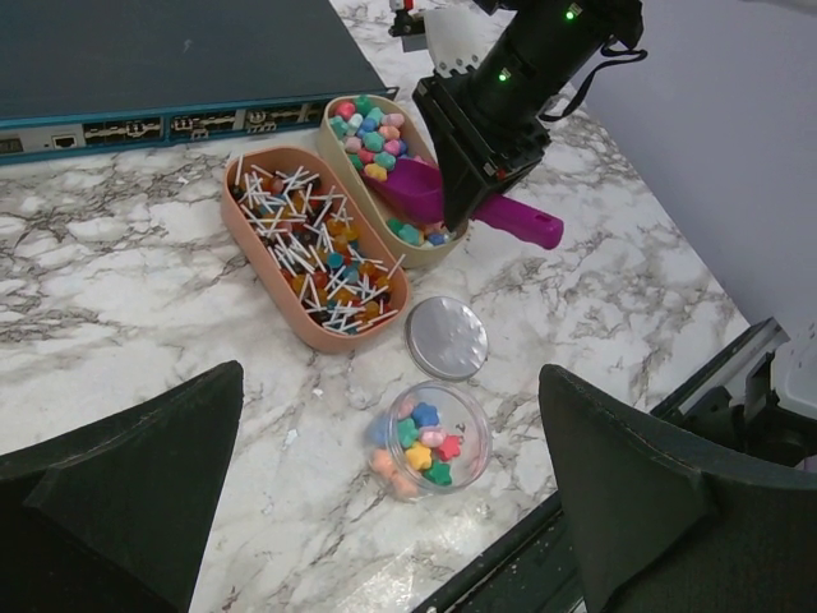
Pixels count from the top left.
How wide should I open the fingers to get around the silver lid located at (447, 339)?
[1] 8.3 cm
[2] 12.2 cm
1
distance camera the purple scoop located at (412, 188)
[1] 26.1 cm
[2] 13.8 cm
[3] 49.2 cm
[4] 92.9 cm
3
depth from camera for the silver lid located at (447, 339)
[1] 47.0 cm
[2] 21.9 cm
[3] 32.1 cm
1
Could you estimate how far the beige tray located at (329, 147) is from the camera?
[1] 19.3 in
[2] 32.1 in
1
